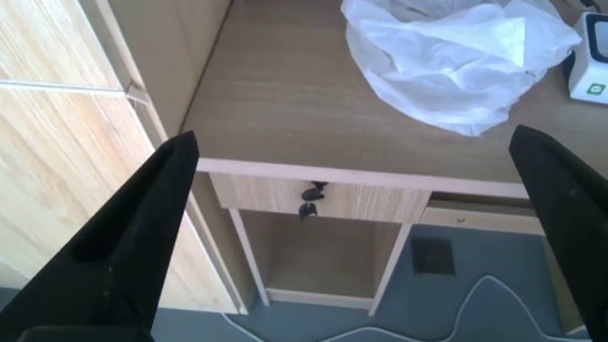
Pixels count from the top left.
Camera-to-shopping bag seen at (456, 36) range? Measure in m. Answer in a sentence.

The depth of the shopping bag seen at (456, 36) is 0.436 metres.

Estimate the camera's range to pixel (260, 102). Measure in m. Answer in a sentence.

The depth of pixel (260, 102) is 0.523 metres.

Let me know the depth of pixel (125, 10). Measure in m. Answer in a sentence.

Relative to the camera, pixel (125, 10) sits at a depth of 0.349 metres.

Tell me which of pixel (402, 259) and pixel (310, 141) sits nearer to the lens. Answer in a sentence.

Measured from the camera, the closer of pixel (402, 259) and pixel (310, 141) is pixel (310, 141).

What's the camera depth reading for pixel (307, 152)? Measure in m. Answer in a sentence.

The camera is separated from pixel (307, 152) by 0.478 metres.

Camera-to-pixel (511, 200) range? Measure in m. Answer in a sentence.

Relative to the camera, pixel (511, 200) sits at a depth of 0.551 metres.

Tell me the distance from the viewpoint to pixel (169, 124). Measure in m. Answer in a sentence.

The range from the camera to pixel (169, 124) is 0.465 metres.

